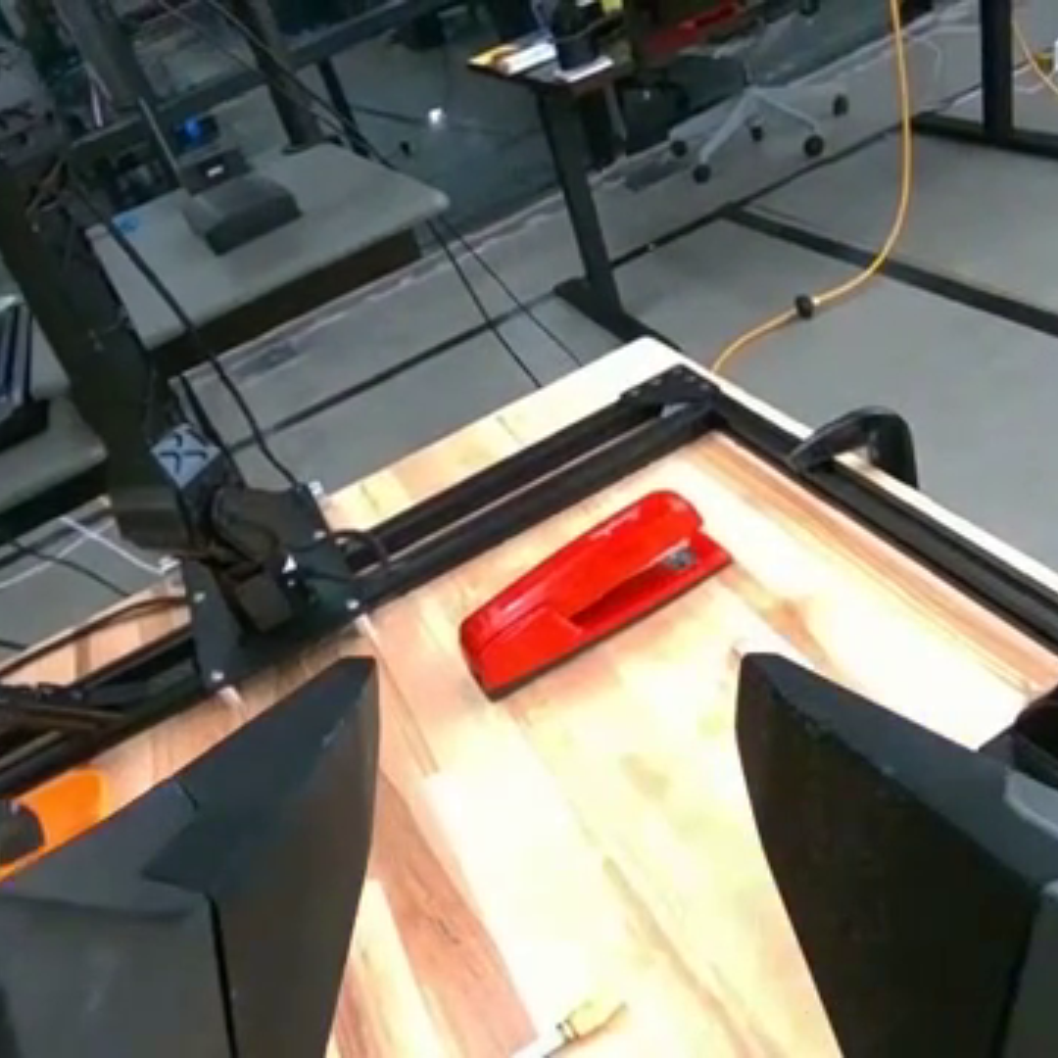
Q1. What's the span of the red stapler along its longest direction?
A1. Approximately 16.7 centimeters.

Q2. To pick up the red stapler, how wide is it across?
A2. Just about 5.8 centimeters.

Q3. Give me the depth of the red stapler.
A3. Somewhere near 58.7 centimeters.

